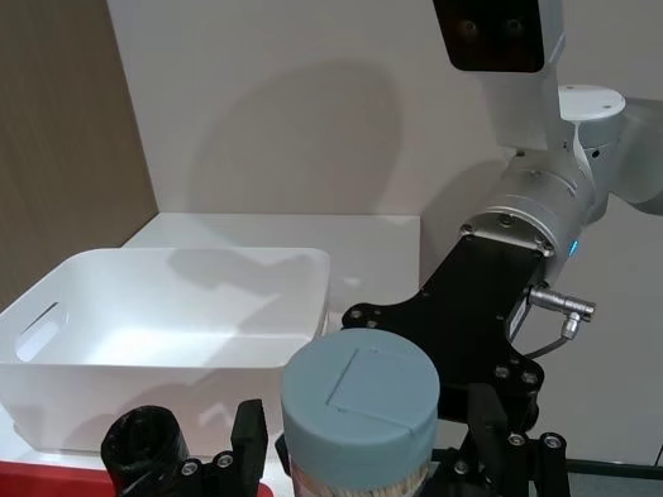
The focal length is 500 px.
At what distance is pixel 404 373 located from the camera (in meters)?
0.153

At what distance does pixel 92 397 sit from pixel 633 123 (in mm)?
461

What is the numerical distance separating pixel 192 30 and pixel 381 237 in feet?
1.424

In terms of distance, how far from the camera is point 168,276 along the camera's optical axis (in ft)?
1.914

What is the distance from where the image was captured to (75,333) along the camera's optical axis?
1.840ft

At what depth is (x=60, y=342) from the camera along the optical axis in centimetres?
53.7

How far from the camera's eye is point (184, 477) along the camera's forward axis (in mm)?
151

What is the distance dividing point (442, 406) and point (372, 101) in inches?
25.67

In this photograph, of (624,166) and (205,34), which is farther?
(205,34)

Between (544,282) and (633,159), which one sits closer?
(544,282)

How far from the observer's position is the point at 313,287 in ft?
1.867

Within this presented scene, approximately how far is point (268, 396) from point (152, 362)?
9.22 inches

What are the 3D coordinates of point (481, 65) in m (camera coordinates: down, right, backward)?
(-0.079, 0.065, -0.212)

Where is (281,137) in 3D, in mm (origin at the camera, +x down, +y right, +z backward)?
(-185, -82, -829)

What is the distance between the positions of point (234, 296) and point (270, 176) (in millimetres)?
334

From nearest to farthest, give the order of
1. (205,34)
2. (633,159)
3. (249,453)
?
(249,453)
(633,159)
(205,34)

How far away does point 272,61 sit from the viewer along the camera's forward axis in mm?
774

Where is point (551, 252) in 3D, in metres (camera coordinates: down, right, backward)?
(0.002, 0.110, -0.246)

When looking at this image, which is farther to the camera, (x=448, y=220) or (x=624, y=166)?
(x=448, y=220)

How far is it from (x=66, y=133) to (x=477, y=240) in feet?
2.119

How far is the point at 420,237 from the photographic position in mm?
882

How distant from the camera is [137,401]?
413mm

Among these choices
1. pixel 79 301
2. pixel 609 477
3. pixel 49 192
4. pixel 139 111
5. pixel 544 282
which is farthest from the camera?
pixel 609 477
